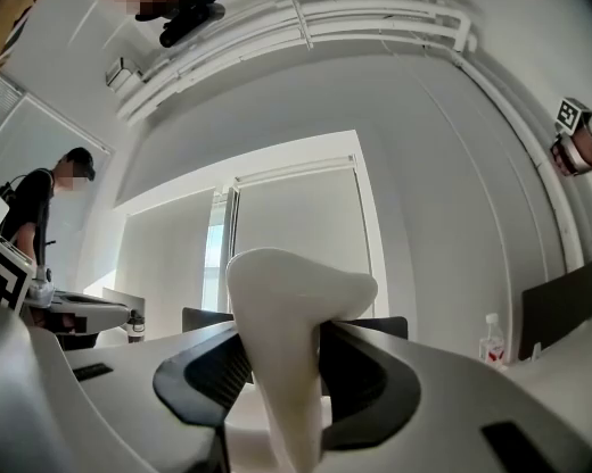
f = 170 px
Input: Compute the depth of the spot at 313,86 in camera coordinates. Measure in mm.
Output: It's roughly 902 millimeters from the lens.
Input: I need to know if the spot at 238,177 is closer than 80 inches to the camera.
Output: yes
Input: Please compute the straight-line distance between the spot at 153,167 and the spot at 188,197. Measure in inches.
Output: 21.2 inches or so.
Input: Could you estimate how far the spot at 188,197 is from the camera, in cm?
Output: Close to 106.7 centimeters.
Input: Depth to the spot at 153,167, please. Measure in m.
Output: It's 1.122 meters away.
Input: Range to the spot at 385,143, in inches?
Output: The depth is 26.1 inches.
